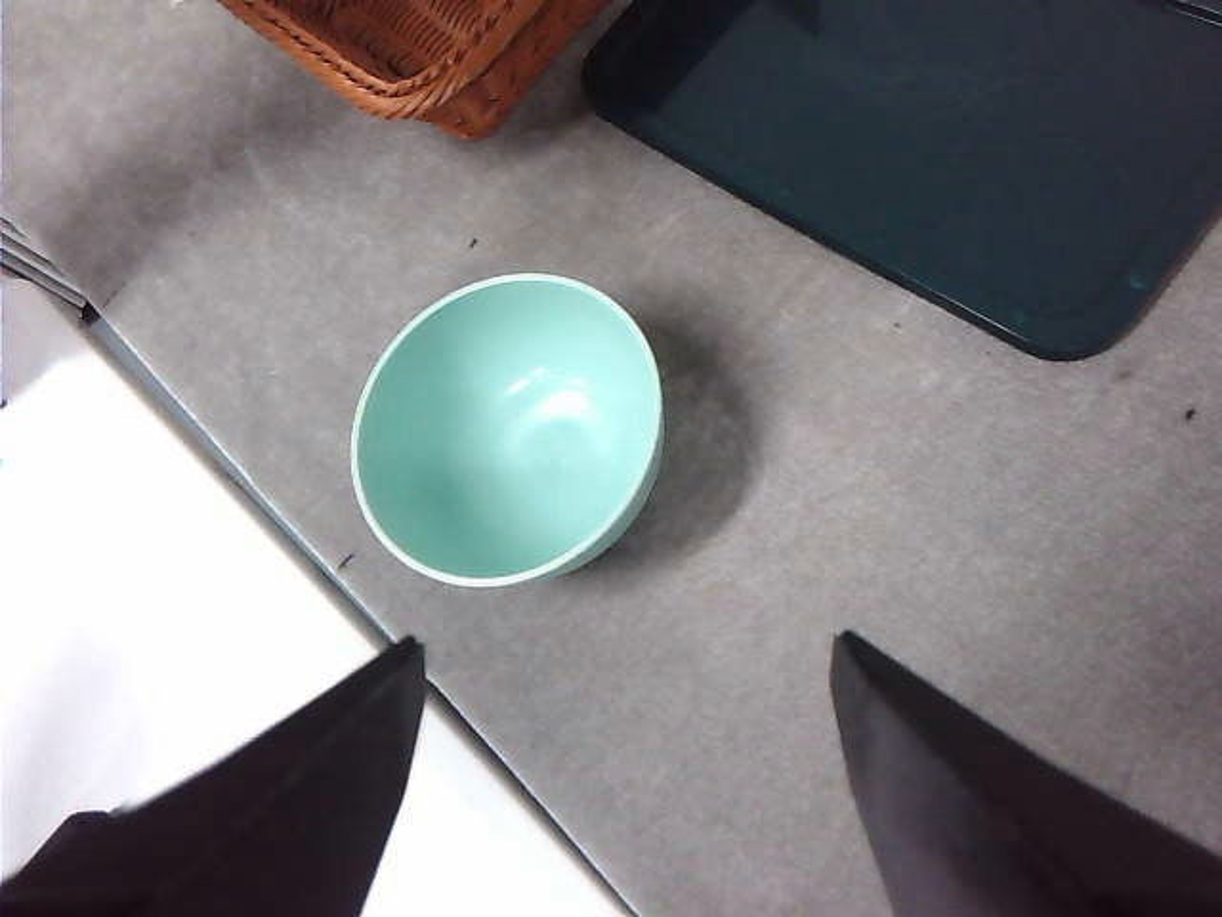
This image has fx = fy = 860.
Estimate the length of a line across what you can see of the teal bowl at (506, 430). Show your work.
Actual span ~ 11.6 cm
Opposite edges: (506, 276), (506, 583)
Span in the image = 583 - 276 = 307 px
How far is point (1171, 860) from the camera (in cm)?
6.9
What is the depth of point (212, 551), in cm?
39.3
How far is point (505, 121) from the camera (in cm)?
42.4
